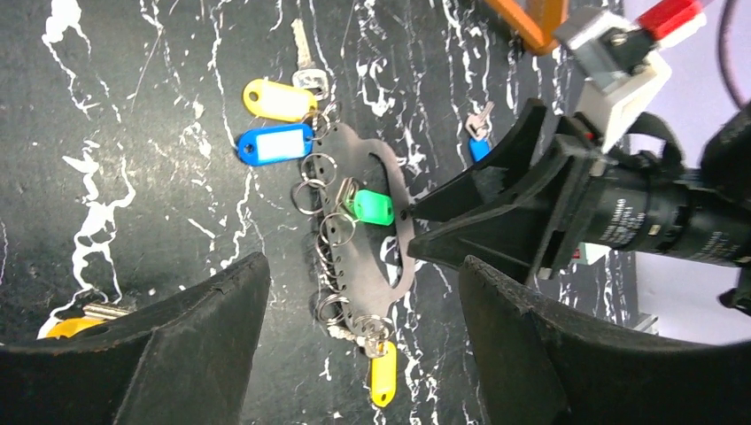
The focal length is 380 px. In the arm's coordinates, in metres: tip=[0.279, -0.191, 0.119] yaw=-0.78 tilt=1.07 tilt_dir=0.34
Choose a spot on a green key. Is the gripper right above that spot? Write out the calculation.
Green key: pixel (371, 205)
Where the gripper would land: (255, 250)
Offset right in the picture ≈ 0.080 m
Offset up in the picture ≈ 0.030 m
Picture right, in the arm's axes = (cos(yaw), sin(yaw)) = (cos(-0.78), sin(-0.78)) = (0.711, -0.703)
Picture up, in the arm's axes = (-sin(yaw), cos(yaw)) = (0.703, 0.711)
Move = offset right × picture right + offset up × picture up = 0.080 × (0.711, -0.703) + 0.030 × (0.703, 0.711) = (0.078, -0.035) m
New position = tip + move = (0.279, -0.191) + (0.078, -0.035) = (0.357, -0.226) m
Length of the move = √(0.078² + (-0.035)²) = 0.085 m
Lined up (within 0.02 m)? 0.085 ≥ 0.02, so no
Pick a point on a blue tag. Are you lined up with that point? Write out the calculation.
Blue tag: pixel (269, 145)
Where the gripper would land: (255, 250)
Offset right in the picture ≈ 0.004 m
Offset up in the picture ≈ 0.063 m
Picture right, in the arm's axes = (cos(yaw), sin(yaw)) = (cos(-0.78), sin(-0.78)) = (0.711, -0.703)
Picture up, in the arm's axes = (-sin(yaw), cos(yaw)) = (0.703, 0.711)
Move = offset right × picture right + offset up × picture up = 0.004 × (0.711, -0.703) + 0.063 × (0.703, 0.711) = (0.047, 0.042) m
New position = tip + move = (0.279, -0.191) + (0.047, 0.042) = (0.326, -0.149) m
Length of the move = √(0.047² + 0.042²) = 0.063 m
Lined up (within 0.02 m)? 0.063 ≥ 0.02, so no
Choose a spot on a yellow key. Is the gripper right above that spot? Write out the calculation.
Yellow key: pixel (274, 101)
Where the gripper would land: (255, 250)
Offset right in the picture ≈ 0.009 m
Offset up in the picture ≈ 0.092 m
Picture right, in the arm's axes = (cos(yaw), sin(yaw)) = (cos(-0.78), sin(-0.78)) = (0.711, -0.703)
Picture up, in the arm's axes = (-sin(yaw), cos(yaw)) = (0.703, 0.711)
Move = offset right × picture right + offset up × picture up = 0.009 × (0.711, -0.703) + 0.092 × (0.703, 0.711) = (0.071, 0.059) m
New position = tip + move = (0.279, -0.191) + (0.071, 0.059) = (0.350, -0.132) m
Length of the move = √(0.071² + 0.059²) = 0.092 m
Lined up (within 0.02 m)? 0.092 ≥ 0.02, so no
